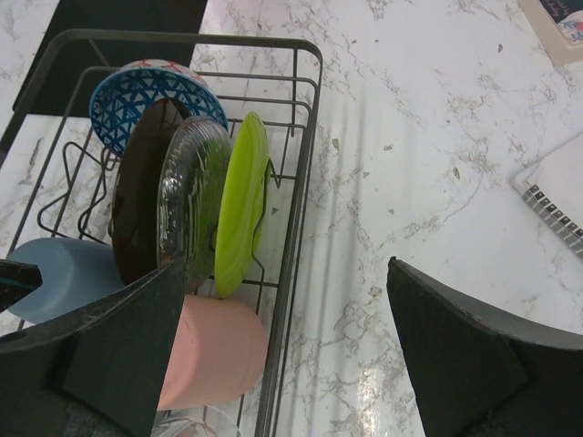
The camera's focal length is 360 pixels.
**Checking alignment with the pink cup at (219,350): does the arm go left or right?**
Left.

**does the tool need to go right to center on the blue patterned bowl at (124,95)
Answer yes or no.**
No.

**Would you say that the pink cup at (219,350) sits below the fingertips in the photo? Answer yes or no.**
Yes.

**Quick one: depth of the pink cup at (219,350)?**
21.0 cm.

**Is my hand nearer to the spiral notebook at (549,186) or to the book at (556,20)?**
The spiral notebook.

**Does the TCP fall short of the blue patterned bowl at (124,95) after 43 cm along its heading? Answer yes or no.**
No.

